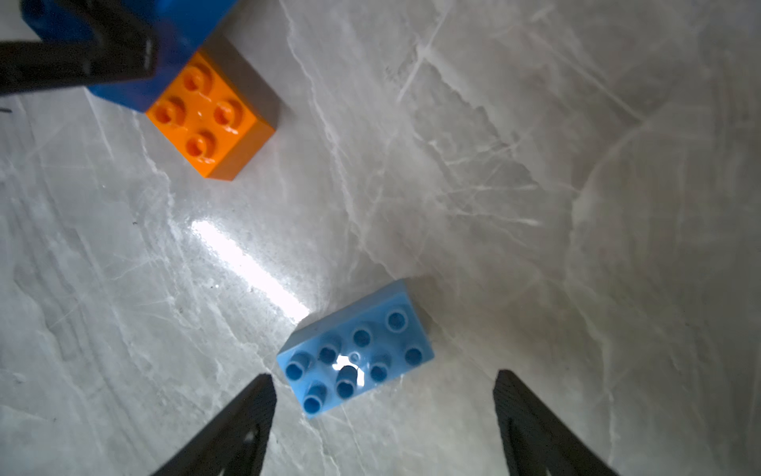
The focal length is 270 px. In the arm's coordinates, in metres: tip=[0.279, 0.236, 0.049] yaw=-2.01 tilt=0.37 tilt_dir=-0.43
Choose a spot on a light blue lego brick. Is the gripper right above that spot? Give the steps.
Light blue lego brick: at (352, 351)
Where the gripper would land: (380, 362)
Gap right in the picture ≈ -0.012 m
Gap up in the picture ≈ 0.003 m
Picture right, in the arm's axes = (cos(yaw), sin(yaw)) = (cos(-2.01), sin(-2.01)) = (-0.425, -0.905)
Picture up, in the arm's axes = (-sin(yaw), cos(yaw)) = (0.905, -0.425)
Move = gap right * picture right + gap up * picture up = -0.012 * (-0.425, -0.905) + 0.003 * (0.905, -0.425) = (0.008, 0.010) m
Goal = tip + move = (0.279, 0.236) + (0.008, 0.010) = (0.287, 0.246) m
Distance to move = sqrt(0.008^2 + 0.010^2) = 0.013 m
Lined up (within 0.02 m)? 0.013 < 0.02, so yes
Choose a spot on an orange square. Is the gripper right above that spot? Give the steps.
Orange square: at (202, 114)
Where the gripper would land: (380, 362)
Gap right in the picture ≈ -0.072 m
Gap up in the picture ≈ 0.093 m
Picture right, in the arm's axes = (cos(yaw), sin(yaw)) = (cos(-2.01), sin(-2.01)) = (-0.425, -0.905)
Picture up, in the arm's axes = (-sin(yaw), cos(yaw)) = (0.905, -0.425)
Move = gap right * picture right + gap up * picture up = -0.072 * (-0.425, -0.905) + 0.093 * (0.905, -0.425) = (0.115, 0.026) m
Goal = tip + move = (0.279, 0.236) + (0.115, 0.026) = (0.394, 0.262) m
Distance to move = sqrt(0.115^2 + 0.026^2) = 0.118 m
Lined up (within 0.02 m)? 0.118 >= 0.02, so no
